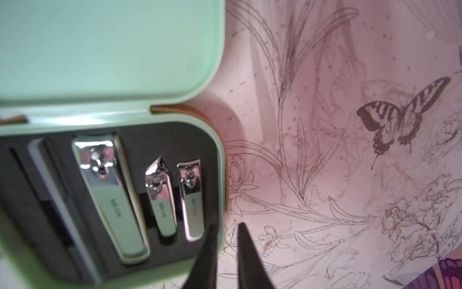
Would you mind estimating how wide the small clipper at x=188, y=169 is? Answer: 1.2 centimeters
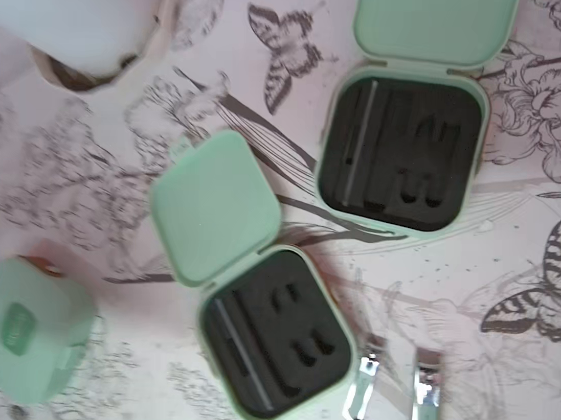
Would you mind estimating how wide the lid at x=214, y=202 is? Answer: 10.9 centimeters
